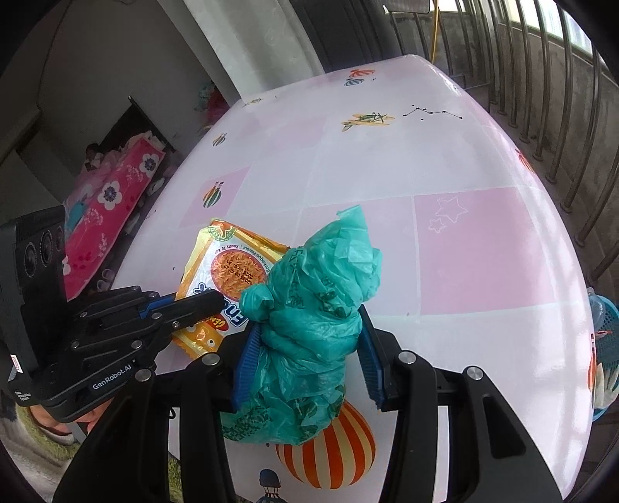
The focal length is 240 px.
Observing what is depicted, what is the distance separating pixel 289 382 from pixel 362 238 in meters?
0.064

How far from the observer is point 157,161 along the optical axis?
1.867 metres

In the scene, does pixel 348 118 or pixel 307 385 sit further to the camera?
pixel 348 118

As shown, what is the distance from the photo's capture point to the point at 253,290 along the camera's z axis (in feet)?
0.312

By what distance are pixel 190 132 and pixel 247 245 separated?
2.215 meters

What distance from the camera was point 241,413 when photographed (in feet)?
0.259

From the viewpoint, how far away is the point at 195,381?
60 mm

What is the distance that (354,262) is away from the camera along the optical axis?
8.6 centimetres

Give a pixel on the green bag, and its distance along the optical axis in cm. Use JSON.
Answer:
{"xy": [317, 279], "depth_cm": 8.5}

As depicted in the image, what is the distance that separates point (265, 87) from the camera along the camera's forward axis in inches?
31.70

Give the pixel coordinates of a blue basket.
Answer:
(606, 325)

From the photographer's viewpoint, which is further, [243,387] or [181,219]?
[181,219]

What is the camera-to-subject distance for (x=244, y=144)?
0.370m

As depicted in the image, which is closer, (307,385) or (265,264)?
(307,385)

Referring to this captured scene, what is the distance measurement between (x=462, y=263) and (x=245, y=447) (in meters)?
0.185

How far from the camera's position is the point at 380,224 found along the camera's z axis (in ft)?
0.563

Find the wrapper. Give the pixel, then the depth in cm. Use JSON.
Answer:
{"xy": [228, 266], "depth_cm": 16.3}

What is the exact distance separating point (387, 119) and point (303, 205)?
164mm

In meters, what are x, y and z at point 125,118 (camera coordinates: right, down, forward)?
(-1.857, -1.398, 1.597)

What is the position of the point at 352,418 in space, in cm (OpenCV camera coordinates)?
(2.5, 9.0, 10.7)
